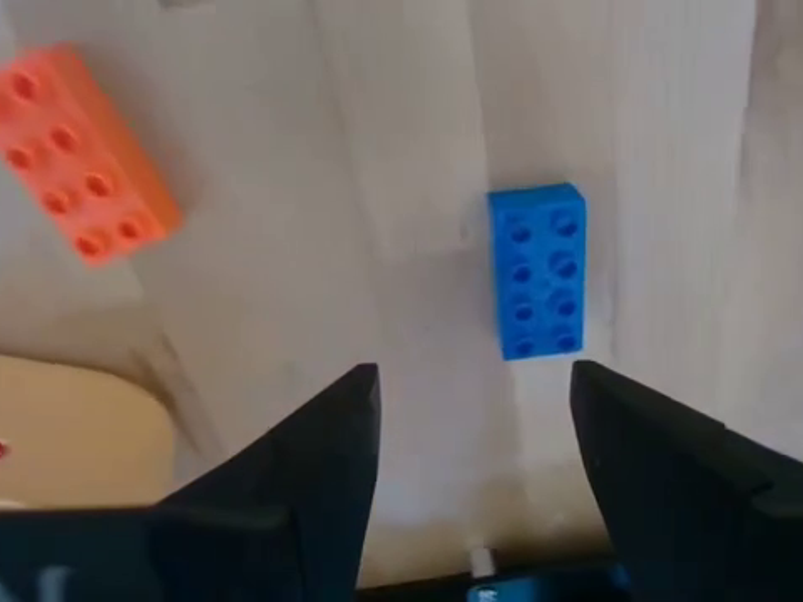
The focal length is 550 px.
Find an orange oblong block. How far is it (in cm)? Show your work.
Location: (37, 106)
Endpoints: (27, 187), (123, 122)
Span in pixels = √((123 - 27)² + (187 - 122)²) = 116 px
Real span ≈ 3.6 cm
Depth = focal length × real span / span in pixels = 550 × 3.6 / 116 = 17.1 cm
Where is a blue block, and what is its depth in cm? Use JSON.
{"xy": [536, 214], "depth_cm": 18.7}
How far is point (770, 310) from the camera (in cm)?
23.0
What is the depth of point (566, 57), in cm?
17.6
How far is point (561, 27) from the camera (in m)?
0.17
